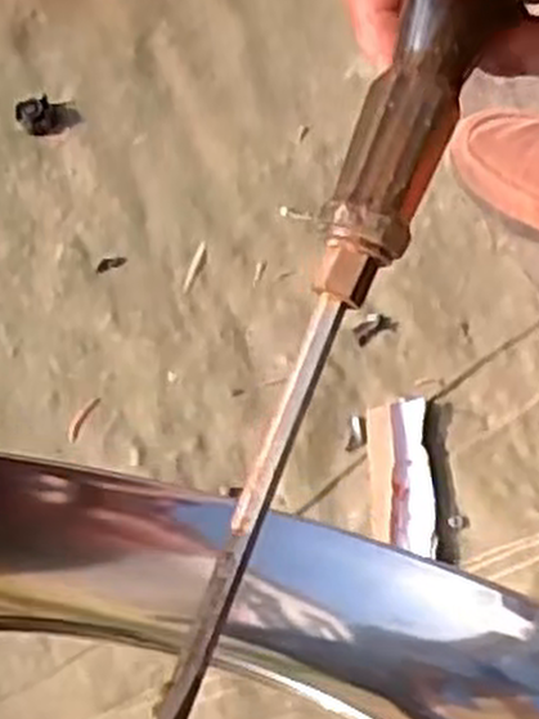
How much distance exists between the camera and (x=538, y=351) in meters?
0.70

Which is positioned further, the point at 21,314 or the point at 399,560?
the point at 21,314

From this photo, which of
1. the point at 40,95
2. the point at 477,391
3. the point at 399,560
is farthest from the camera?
the point at 40,95

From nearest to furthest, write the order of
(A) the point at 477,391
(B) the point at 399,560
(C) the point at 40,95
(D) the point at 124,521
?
(D) the point at 124,521 < (B) the point at 399,560 < (A) the point at 477,391 < (C) the point at 40,95

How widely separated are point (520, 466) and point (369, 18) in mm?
478

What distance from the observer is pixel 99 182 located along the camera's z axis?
75.8 cm

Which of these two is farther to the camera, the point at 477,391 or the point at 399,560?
the point at 477,391

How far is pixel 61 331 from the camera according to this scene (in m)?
0.73

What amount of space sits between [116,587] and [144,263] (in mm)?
461

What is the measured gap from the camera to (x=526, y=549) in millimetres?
658

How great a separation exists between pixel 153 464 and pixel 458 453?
8.00 inches

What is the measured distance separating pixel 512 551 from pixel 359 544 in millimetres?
336

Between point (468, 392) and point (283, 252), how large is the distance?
0.536ft

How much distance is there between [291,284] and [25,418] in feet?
0.68

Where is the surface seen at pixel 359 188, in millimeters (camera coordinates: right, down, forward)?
(21, -40, 239)

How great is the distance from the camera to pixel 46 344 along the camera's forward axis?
2.391 ft

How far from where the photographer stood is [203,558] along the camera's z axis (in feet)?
1.02

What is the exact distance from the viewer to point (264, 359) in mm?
716

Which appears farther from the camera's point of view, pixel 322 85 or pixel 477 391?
pixel 322 85

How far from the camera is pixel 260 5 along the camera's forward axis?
0.83 metres

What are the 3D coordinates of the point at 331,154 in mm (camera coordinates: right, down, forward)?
(48, -159, 788)

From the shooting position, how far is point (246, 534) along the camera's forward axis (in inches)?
9.32

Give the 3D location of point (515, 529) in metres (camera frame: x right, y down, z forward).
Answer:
(0.158, 0.109, 0.673)
